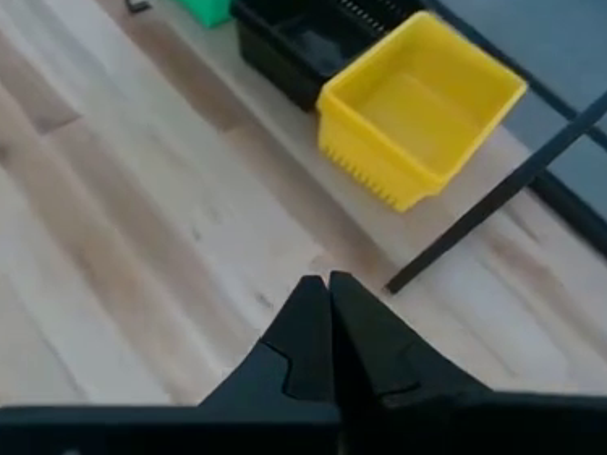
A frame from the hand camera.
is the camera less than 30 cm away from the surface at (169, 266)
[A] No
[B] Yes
[A] No
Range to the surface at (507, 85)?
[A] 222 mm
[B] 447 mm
[B] 447 mm
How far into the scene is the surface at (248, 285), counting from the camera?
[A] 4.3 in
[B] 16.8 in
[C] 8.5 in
[B] 16.8 in
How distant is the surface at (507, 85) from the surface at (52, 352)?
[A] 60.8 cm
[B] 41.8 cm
[B] 41.8 cm
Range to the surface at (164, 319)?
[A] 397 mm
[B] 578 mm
[A] 397 mm
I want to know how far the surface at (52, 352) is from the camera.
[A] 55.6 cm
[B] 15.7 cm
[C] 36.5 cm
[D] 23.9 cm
[C] 36.5 cm
